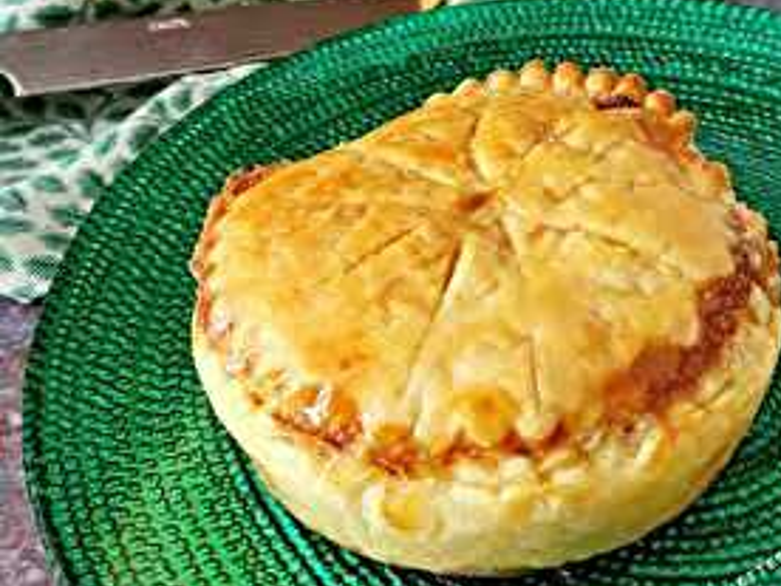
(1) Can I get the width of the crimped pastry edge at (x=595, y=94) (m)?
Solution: 0.119 m
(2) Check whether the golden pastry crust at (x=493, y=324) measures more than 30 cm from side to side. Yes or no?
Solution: no
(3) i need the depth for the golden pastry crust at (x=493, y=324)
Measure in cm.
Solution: 51.3 cm
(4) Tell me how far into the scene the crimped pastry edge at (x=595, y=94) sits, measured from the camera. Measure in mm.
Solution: 586 mm
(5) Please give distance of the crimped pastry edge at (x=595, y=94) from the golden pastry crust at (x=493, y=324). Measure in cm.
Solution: 8.7 cm
